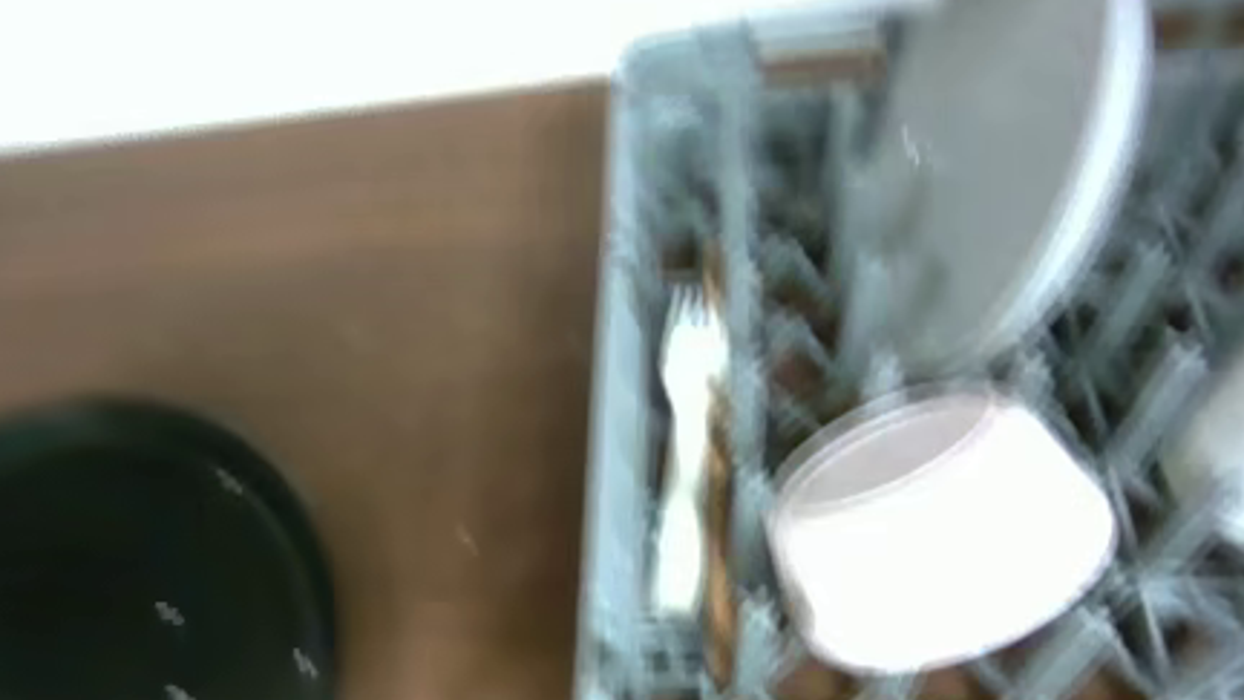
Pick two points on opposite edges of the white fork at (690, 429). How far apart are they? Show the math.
Physical size ≈ 15.5 cm
Opposite edges: (684, 615), (696, 287)
Size in pixels = √((696 - 684)² + (615 - 287)²) = 328 px
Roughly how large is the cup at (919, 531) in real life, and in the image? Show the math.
Physical size ≈ 10.5 cm
Opposite edges: (784, 585), (1081, 467)
Size in pixels = √((1081 - 784)² + (585 - 467)²) = 320 px
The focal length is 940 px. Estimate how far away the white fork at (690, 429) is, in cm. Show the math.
Distance = focal length · physical size / size in pixels = 940 · 15.5 / 328 = 44.4 cm
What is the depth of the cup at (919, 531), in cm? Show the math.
Distance = focal length · physical size / size in pixels = 940 · 10.5 / 320 = 30.8 cm
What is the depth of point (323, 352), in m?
0.55
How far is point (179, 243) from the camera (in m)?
0.63
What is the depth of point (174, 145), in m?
0.69
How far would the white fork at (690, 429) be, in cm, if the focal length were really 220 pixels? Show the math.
Distance = focal length · physical size / size in pixels = 220 · 15.5 / 328 = 10.4 cm
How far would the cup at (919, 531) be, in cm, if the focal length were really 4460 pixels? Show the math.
Distance = focal length · physical size / size in pixels = 4460 · 10.5 / 320 = 146.3 cm
